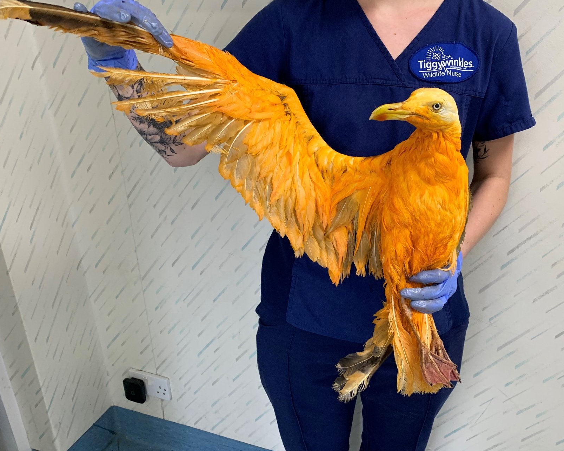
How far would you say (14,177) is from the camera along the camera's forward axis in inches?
48.7

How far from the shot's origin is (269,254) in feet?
3.47

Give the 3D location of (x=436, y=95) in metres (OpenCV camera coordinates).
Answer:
(0.21, -0.18, 0.64)

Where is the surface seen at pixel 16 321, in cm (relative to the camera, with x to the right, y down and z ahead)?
(-74, 27, 133)

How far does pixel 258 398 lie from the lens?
153 cm

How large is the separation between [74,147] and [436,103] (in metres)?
1.07

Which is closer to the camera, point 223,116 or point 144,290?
point 223,116

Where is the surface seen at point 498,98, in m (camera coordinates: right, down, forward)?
(0.41, -0.24, 0.89)

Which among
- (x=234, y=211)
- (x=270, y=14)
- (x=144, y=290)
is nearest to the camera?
(x=270, y=14)

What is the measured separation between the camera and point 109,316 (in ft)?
5.32

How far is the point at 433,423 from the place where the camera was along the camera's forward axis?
1.37 metres

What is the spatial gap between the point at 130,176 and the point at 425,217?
95 centimetres

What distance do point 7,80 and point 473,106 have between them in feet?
3.56

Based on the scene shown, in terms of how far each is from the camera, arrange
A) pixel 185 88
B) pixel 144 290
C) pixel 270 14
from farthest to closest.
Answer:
1. pixel 144 290
2. pixel 270 14
3. pixel 185 88

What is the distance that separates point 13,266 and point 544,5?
1.40 metres

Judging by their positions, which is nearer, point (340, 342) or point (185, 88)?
point (185, 88)

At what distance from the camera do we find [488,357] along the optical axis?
124 cm

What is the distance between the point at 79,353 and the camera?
5.17ft

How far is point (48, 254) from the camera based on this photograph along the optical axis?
1.39m

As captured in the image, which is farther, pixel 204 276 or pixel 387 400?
pixel 204 276

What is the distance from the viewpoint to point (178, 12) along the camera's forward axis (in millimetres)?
1159

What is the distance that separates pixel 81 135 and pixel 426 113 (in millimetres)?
1042

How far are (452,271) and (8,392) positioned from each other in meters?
1.32
